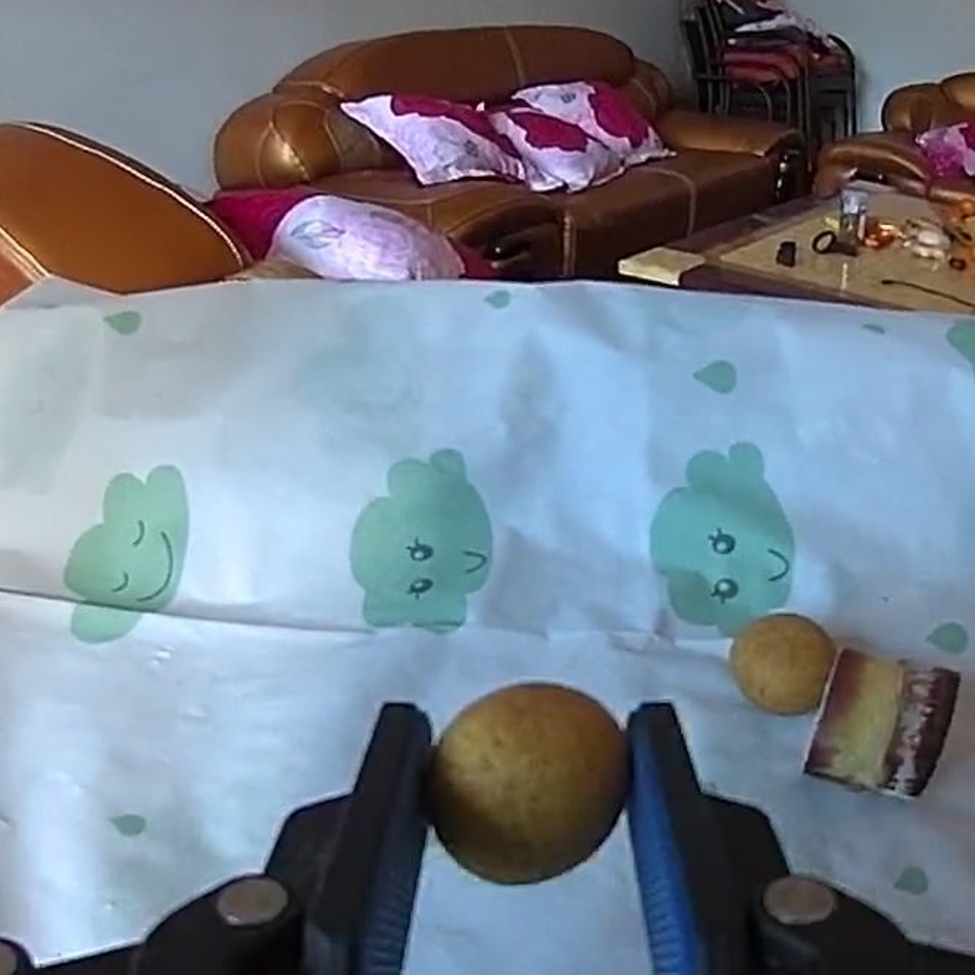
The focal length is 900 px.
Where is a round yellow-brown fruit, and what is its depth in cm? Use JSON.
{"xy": [531, 762], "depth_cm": 10.5}
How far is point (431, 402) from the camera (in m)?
0.292
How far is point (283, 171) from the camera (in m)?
2.252
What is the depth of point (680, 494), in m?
0.276
